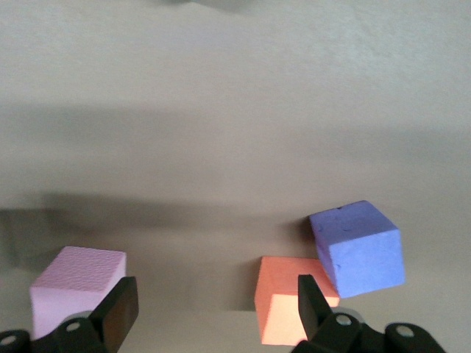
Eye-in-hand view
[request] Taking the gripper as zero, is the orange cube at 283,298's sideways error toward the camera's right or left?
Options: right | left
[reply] right
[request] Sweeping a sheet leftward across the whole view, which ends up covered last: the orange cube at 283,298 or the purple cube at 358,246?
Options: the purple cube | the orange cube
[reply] the orange cube
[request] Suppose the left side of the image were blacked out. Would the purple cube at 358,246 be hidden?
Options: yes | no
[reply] no
